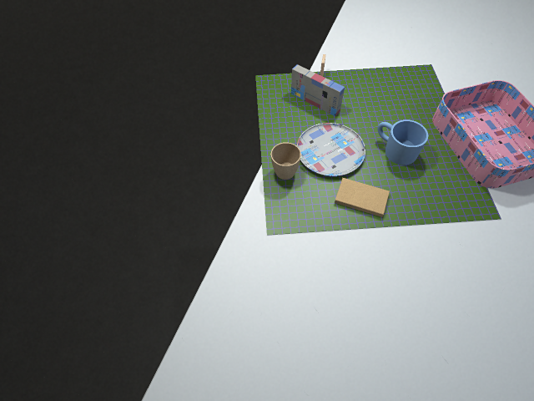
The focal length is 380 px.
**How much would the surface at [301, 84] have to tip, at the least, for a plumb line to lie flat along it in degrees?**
0°

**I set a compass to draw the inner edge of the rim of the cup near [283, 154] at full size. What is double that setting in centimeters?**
5.4 cm

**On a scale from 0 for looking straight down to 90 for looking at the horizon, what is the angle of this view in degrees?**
32°

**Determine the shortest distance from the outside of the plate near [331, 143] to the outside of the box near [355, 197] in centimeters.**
0.6 cm

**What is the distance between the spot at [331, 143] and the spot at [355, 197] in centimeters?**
14.6 cm

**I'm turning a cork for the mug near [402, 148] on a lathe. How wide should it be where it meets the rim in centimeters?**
6.4 cm

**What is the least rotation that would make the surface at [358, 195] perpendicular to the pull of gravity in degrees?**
0°

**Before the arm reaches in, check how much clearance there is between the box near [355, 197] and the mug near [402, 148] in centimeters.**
7.8 cm

